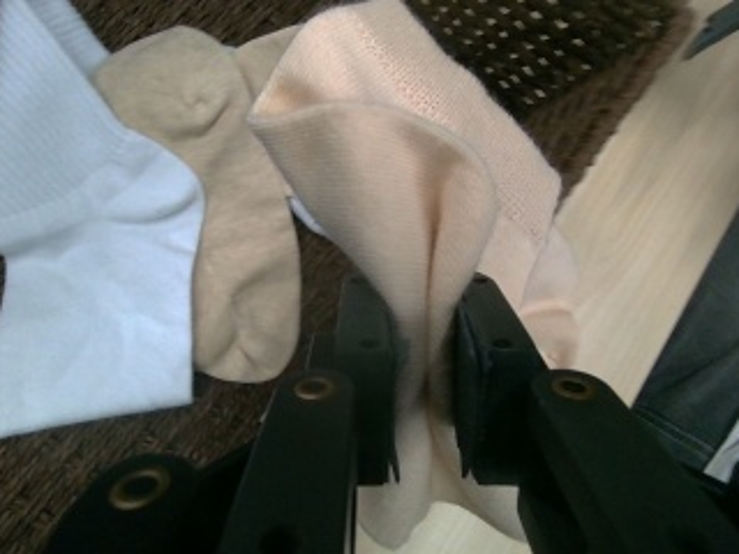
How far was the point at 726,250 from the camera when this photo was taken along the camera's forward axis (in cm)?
42.3

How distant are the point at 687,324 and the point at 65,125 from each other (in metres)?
0.466

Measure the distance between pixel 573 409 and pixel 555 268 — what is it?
10.07 inches

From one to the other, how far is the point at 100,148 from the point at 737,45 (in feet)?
1.441

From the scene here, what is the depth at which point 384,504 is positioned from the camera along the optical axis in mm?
114

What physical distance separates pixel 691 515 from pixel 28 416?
23.8 centimetres

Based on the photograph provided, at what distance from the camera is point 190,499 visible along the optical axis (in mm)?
56

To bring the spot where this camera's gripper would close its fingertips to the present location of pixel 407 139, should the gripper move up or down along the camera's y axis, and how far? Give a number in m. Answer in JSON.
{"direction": "up", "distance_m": 0.030}

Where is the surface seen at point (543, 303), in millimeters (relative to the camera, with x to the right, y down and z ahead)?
(104, 16, 300)

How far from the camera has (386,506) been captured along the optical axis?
11.4 cm

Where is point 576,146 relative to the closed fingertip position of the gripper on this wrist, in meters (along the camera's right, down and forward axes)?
(0.068, -0.057, 0.074)

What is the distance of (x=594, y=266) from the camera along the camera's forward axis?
32.0cm

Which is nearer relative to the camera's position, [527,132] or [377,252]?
[377,252]

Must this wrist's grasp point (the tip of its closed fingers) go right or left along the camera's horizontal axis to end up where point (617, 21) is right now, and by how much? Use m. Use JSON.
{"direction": "right", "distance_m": 0.097}

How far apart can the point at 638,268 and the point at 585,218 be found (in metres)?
0.052

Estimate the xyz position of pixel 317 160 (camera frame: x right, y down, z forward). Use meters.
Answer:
(-0.009, -0.019, 0.082)

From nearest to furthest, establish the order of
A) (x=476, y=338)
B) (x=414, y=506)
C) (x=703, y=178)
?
(x=476, y=338)
(x=414, y=506)
(x=703, y=178)

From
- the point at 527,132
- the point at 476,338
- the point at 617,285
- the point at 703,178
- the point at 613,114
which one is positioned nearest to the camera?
the point at 476,338

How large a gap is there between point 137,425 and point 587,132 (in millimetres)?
230

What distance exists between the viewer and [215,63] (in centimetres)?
22.2

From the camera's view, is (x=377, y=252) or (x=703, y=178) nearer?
(x=377, y=252)

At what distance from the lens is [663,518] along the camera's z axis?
0.158ft

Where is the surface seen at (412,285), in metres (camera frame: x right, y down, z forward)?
(0.008, 0.001, 0.092)

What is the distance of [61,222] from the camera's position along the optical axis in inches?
8.45

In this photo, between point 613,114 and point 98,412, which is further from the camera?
point 98,412

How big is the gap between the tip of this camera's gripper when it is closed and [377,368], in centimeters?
3.7

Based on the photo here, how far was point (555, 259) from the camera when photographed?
0.306 meters
